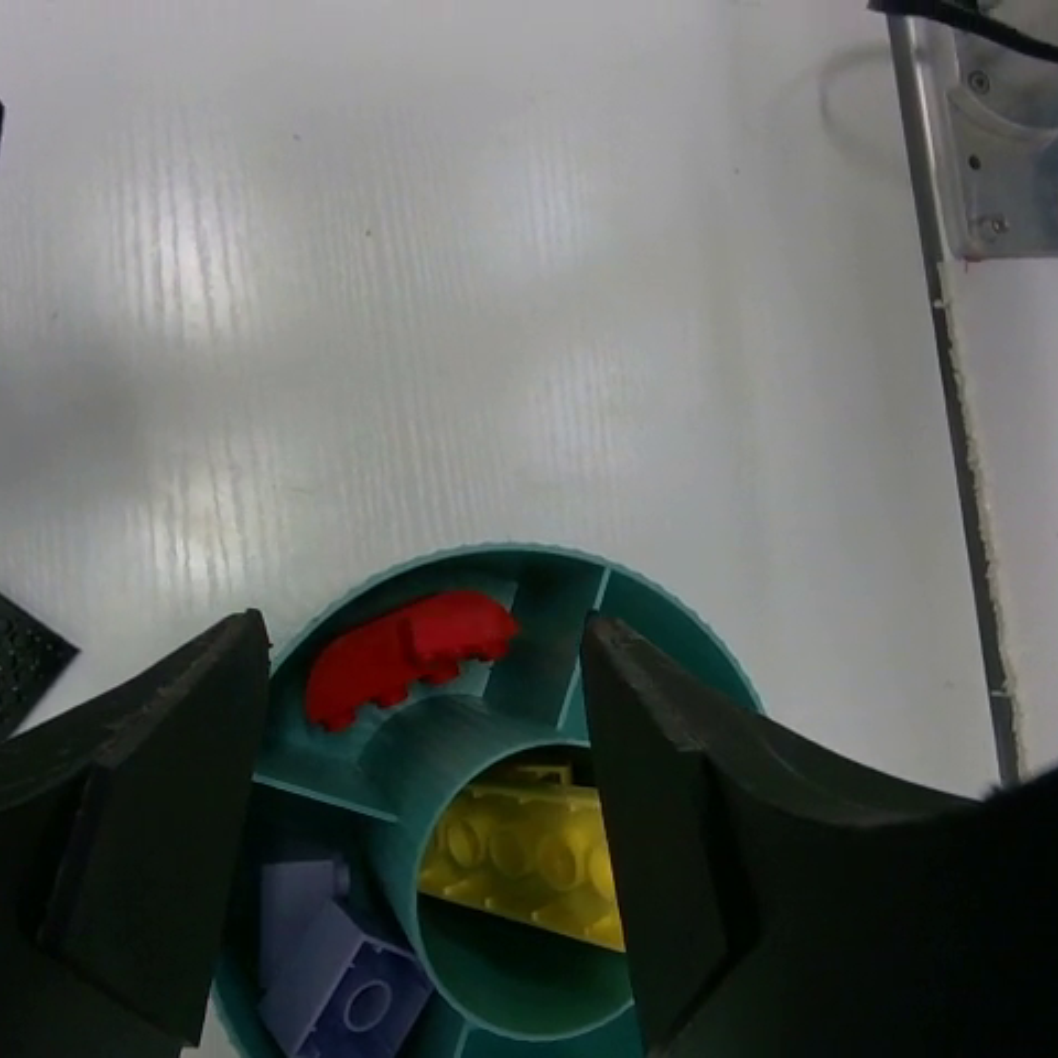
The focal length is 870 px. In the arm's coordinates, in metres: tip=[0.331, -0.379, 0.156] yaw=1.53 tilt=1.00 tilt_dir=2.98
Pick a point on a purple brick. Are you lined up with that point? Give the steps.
Purple brick: pixel (331, 957)
Where the gripper would land if lowered straight down: (375, 635)
Offset right in the picture ~ -0.011 m
Offset up in the picture ~ -0.076 m
Picture right, in the arm's axes = (cos(yaw), sin(yaw)) = (cos(1.53), sin(1.53)) = (0.041, 0.999)
Picture up, in the arm's axes = (-sin(yaw), cos(yaw)) = (-0.999, 0.041)
Move = offset right * picture right + offset up * picture up = -0.011 * (0.041, 0.999) + (-0.076) * (-0.999, 0.041) = (0.075, -0.014) m
New position = tip + move = (0.331, -0.379) + (0.075, -0.014) = (0.406, -0.393) m
Length of the move = sqrt(0.075**2 + (-0.014)**2) = 0.076 m
Lined up (within 0.02 m)? 0.076 >= 0.02, so no
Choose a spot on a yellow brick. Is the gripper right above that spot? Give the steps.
Yellow brick: pixel (523, 849)
Where the gripper would land if lowered straight down: (375, 635)
Offset right in the picture ~ 0.033 m
Offset up in the picture ~ -0.051 m
Picture right, in the arm's axes = (cos(yaw), sin(yaw)) = (cos(1.53), sin(1.53)) = (0.041, 0.999)
Picture up, in the arm's axes = (-sin(yaw), cos(yaw)) = (-0.999, 0.041)
Move = offset right * picture right + offset up * picture up = 0.033 * (0.041, 0.999) + (-0.051) * (-0.999, 0.041) = (0.052, 0.031) m
New position = tip + move = (0.331, -0.379) + (0.052, 0.031) = (0.383, -0.348) m
Length of the move = sqrt(0.052**2 + 0.031**2) = 0.061 m
Lined up (within 0.02 m)? 0.061 >= 0.02, so no
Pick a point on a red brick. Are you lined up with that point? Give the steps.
Red brick: pixel (408, 655)
Where the gripper would land if lowered straight down: (375, 635)
Offset right in the picture ~ 0.009 m
Offset up in the picture ~ -0.006 m
Picture right, in the arm's axes = (cos(yaw), sin(yaw)) = (cos(1.53), sin(1.53)) = (0.041, 0.999)
Picture up, in the arm's axes = (-sin(yaw), cos(yaw)) = (-0.999, 0.041)
Move = offset right * picture right + offset up * picture up = 0.009 * (0.041, 0.999) + (-0.006) * (-0.999, 0.041) = (0.006, 0.009) m
New position = tip + move = (0.331, -0.379) + (0.006, 0.009) = (0.337, -0.370) m
Length of the move = sqrt(0.006**2 + 0.009**2) = 0.011 m
Lined up (within 0.02 m)? 0.011 < 0.02, so yes
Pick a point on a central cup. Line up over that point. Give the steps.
Central cup: pixel (406, 768)
Where the gripper would land if lowered straight down: (375, 635)
Offset right in the picture ~ 0.006 m
Offset up in the picture ~ -0.032 m
Picture right, in the arm's axes = (cos(yaw), sin(yaw)) = (cos(1.53), sin(1.53)) = (0.041, 0.999)
Picture up, in the arm's axes = (-sin(yaw), cos(yaw)) = (-0.999, 0.041)
Move = offset right * picture right + offset up * picture up = 0.006 * (0.041, 0.999) + (-0.032) * (-0.999, 0.041) = (0.032, 0.005) m
New position = tip + move = (0.331, -0.379) + (0.032, 0.005) = (0.363, -0.374) m
Length of the move = sqrt(0.032**2 + 0.005**2) = 0.032 m
Lined up to begin with (within 0.02 m)? 0.032 >= 0.02, so no
